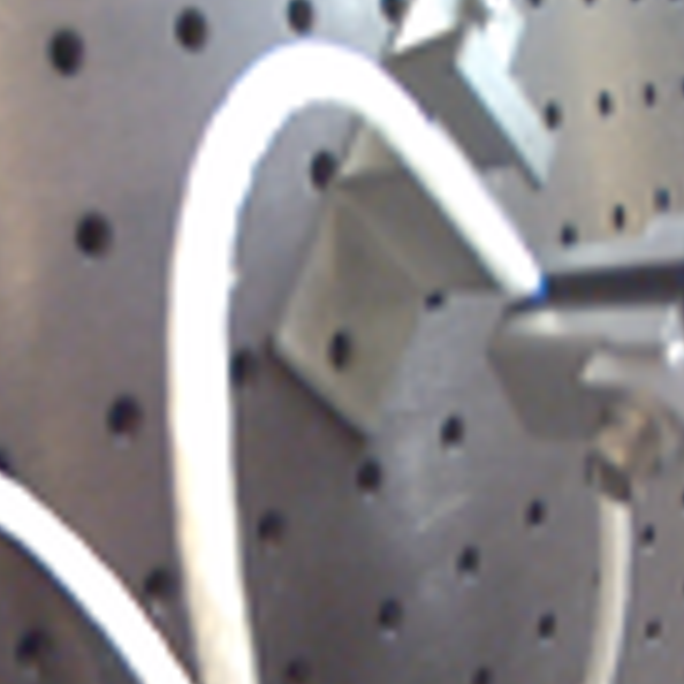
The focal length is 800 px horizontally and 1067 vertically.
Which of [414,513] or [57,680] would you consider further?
[414,513]

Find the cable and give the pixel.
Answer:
(209, 345)

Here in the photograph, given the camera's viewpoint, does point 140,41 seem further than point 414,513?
No

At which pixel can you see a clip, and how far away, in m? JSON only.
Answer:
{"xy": [361, 269], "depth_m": 0.163}

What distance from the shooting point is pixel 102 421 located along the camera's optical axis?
0.443ft

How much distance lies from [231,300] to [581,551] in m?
0.12

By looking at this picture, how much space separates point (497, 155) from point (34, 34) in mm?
92

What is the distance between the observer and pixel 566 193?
0.20 m

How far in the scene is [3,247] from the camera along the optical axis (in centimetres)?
12.4

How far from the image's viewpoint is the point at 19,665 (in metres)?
0.13

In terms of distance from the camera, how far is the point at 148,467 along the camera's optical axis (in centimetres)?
14.0

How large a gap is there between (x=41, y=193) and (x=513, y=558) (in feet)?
0.42

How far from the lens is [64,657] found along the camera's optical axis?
13.0 cm

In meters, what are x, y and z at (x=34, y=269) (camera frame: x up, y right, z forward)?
(0.009, -0.052, 0.128)

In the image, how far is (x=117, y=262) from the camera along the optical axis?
136 millimetres

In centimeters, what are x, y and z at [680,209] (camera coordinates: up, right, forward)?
(3.2, 10.7, 23.7)

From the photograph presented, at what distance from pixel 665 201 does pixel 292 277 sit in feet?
0.46

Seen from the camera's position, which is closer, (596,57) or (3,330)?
(3,330)

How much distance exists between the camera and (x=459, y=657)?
183 mm
